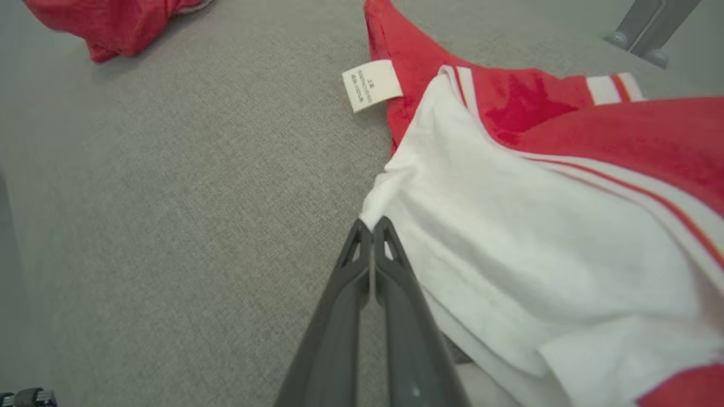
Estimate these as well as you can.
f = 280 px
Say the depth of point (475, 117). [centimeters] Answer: I'd say 13.5 centimeters.
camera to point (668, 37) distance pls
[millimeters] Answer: It's 401 millimeters away.
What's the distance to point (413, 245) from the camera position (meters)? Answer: Close to 0.115 meters.
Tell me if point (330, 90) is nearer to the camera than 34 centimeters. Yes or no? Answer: yes
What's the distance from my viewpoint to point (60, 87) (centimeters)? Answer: 26.0 centimeters.
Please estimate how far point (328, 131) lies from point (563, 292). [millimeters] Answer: Straight line: 150 millimeters.
